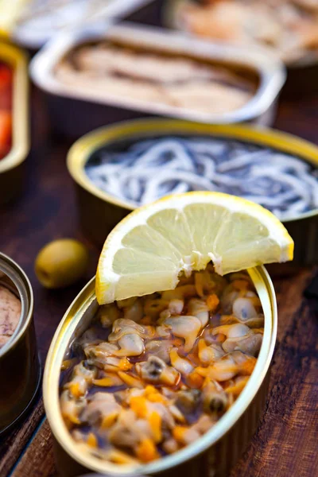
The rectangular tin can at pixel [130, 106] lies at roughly 39.1 cm from the camera.
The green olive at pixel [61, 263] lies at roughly 32.9 cm from the camera.
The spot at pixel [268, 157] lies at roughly 37.4 cm from the camera.
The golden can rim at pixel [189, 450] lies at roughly 24.3 cm from the camera.
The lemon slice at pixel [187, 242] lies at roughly 29.1 cm from the camera.
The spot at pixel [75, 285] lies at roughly 33.6 cm from the camera.
